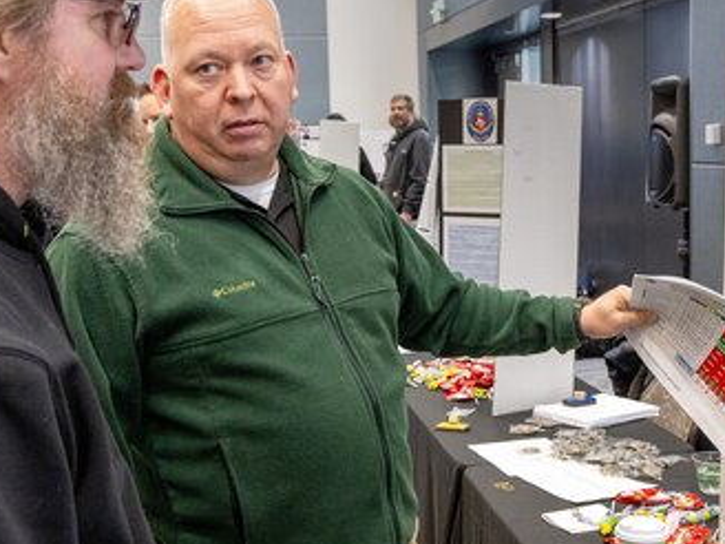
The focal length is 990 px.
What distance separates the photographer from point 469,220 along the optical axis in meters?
2.82

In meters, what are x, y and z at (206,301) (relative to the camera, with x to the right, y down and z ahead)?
(-0.22, 0.04, 1.43)

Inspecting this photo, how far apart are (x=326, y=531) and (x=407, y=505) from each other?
17 cm

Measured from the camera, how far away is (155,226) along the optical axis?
1.47 metres

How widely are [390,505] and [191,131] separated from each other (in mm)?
649

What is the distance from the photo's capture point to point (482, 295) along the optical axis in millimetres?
1860

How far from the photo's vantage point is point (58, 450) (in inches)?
31.0

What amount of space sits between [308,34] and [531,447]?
7.86m

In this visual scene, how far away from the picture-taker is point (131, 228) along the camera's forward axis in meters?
1.11

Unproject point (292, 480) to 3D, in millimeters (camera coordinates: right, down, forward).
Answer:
(-98, 300, 1430)

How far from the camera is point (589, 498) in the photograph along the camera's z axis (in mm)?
1964

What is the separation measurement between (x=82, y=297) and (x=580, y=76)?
6.10 meters

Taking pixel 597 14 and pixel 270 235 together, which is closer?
pixel 270 235

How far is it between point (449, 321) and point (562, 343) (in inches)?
8.5

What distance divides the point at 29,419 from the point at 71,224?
316mm

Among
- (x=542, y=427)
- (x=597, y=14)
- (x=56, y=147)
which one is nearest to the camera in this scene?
(x=56, y=147)

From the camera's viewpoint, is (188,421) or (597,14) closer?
(188,421)

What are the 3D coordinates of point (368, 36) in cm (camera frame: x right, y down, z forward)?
(7, -229, 984)

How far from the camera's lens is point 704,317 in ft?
4.85

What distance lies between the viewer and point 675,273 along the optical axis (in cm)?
570

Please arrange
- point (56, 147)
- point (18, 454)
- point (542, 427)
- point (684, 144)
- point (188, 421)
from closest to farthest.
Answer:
1. point (18, 454)
2. point (56, 147)
3. point (188, 421)
4. point (542, 427)
5. point (684, 144)

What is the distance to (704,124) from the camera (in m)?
4.30

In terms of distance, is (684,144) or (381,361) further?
(684,144)
